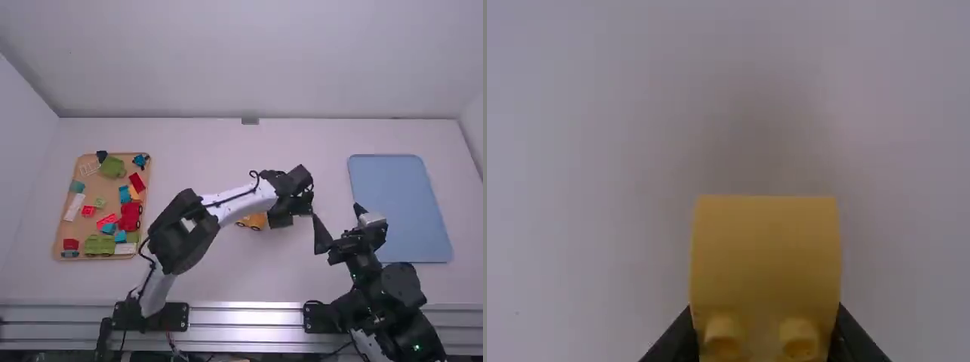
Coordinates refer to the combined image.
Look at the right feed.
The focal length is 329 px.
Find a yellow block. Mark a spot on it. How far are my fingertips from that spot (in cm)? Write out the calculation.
Where the fingertips would meet: at (764, 316), depth ≈ 9.5 cm
Yellow block: at (765, 257), depth ≈ 7.3 cm
Ahead = object depth − fingertip depth = 7.3 − 9.5 = -2.2 cm
Right of the fingertips ≈ 0.0 cm
Down from the fingertips ≈ -2.1 cm
Distance = √(ahead² + right² + down²) = √((-2.2)² + 0.0² + (-2.1)²) = 3.0 cm
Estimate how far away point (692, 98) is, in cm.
13.1
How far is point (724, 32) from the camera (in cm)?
12.4
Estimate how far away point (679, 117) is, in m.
0.13
